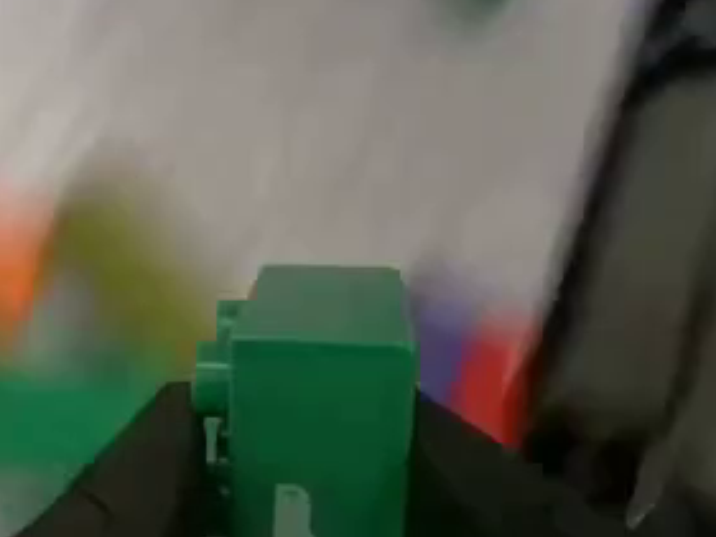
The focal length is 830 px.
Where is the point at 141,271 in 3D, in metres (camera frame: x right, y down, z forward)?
(-0.051, 0.001, 0.188)

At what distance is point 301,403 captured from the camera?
0.084 meters

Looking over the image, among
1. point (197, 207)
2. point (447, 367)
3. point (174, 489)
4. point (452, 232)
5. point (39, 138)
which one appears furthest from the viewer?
point (452, 232)

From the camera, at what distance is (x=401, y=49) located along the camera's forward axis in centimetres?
28.2

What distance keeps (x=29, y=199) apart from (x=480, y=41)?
18.7cm

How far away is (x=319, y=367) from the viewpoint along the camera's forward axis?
84 millimetres

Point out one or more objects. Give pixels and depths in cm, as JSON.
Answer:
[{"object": "small green block", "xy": [322, 423], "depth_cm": 8.5}]

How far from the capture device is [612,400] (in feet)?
1.056

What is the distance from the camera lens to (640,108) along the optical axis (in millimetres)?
395

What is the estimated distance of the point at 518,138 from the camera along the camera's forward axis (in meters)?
0.327

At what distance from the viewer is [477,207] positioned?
0.307 meters

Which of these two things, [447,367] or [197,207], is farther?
[447,367]

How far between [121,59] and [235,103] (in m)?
0.038

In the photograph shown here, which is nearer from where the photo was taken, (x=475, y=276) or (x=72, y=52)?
(x=72, y=52)

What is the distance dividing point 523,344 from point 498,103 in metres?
0.089

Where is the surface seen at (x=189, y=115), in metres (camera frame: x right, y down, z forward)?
(-0.045, -0.041, 0.219)

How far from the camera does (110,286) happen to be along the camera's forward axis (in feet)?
0.599
